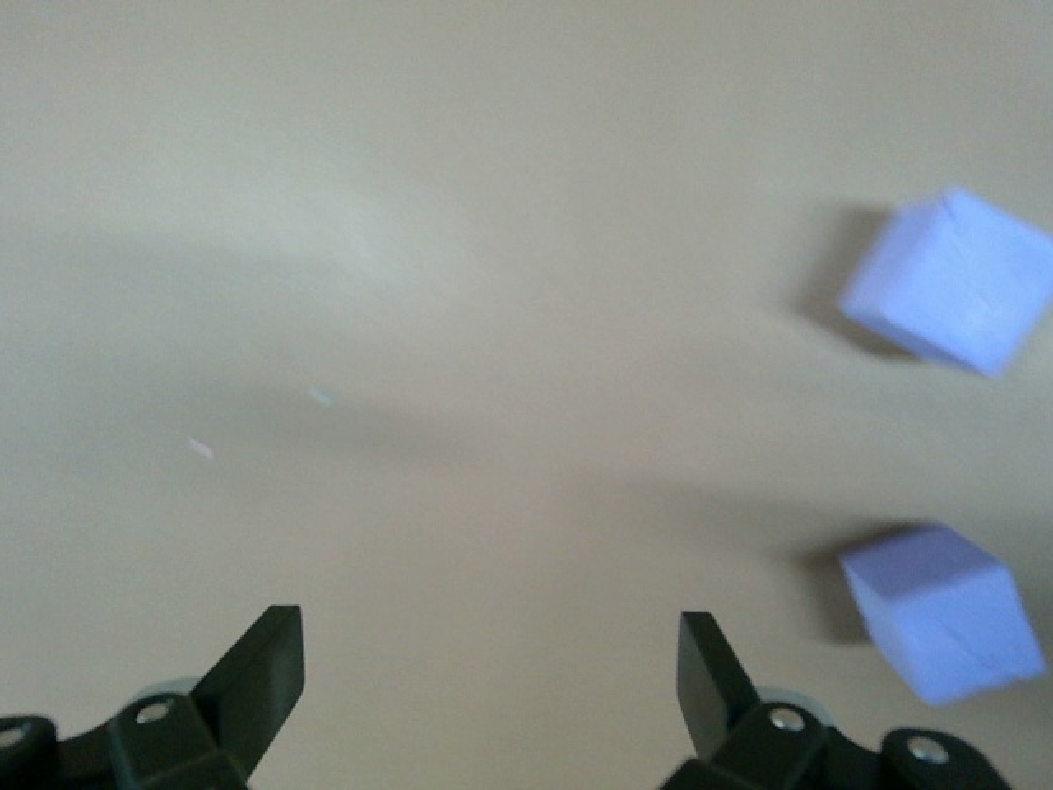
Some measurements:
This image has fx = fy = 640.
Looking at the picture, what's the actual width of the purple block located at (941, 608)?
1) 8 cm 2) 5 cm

1) 8 cm

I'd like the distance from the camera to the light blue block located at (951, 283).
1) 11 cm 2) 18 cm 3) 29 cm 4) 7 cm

3) 29 cm

